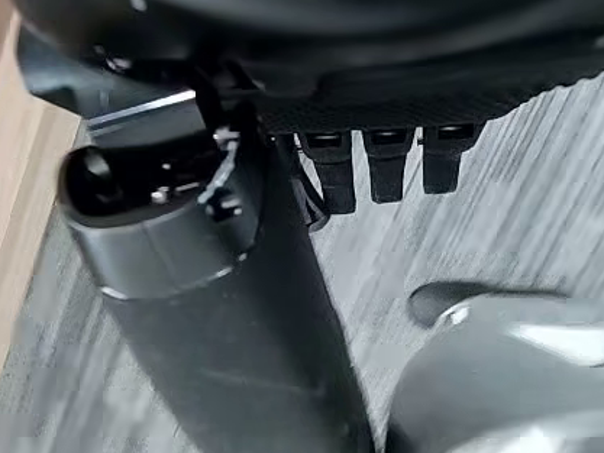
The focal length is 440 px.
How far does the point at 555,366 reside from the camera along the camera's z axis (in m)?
0.11

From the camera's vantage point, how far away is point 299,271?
0.07m

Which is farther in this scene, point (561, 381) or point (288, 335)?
point (561, 381)

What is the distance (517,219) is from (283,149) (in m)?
0.56

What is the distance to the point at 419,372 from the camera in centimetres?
10.8

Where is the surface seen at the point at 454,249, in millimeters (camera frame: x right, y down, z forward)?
(208, 32, 584)

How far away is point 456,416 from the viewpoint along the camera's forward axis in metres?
0.09

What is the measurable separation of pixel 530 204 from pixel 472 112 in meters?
0.55

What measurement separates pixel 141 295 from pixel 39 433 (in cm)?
98.0

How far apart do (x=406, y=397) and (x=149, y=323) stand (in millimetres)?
68

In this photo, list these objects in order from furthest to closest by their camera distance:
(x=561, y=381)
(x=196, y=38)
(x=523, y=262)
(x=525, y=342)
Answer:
(x=523, y=262) > (x=525, y=342) > (x=561, y=381) > (x=196, y=38)

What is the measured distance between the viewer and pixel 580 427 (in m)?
0.09

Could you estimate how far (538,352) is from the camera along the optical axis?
0.405 feet

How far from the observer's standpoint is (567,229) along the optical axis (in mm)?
535

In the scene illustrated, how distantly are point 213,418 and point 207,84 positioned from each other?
0.181ft

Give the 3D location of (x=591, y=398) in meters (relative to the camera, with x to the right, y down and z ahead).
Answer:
(0.070, 0.041, 0.100)

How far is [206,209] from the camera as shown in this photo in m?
0.06

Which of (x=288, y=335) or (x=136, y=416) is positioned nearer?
(x=288, y=335)

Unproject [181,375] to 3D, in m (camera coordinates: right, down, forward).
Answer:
(-0.019, 0.024, 0.072)

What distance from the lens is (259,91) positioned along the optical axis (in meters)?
0.06

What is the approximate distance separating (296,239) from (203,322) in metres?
0.02

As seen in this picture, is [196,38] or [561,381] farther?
[561,381]

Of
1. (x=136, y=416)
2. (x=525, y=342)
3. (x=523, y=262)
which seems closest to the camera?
(x=525, y=342)
